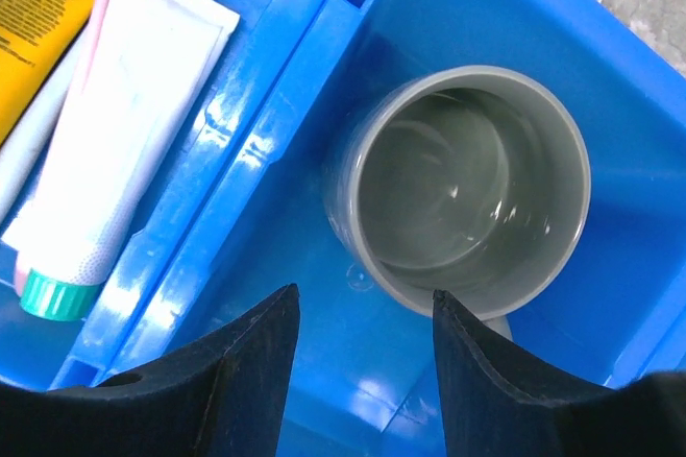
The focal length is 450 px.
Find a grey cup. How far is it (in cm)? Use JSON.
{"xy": [459, 166], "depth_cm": 23.1}
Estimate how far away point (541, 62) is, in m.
0.154
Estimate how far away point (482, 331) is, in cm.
10.2
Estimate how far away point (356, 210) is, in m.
0.152
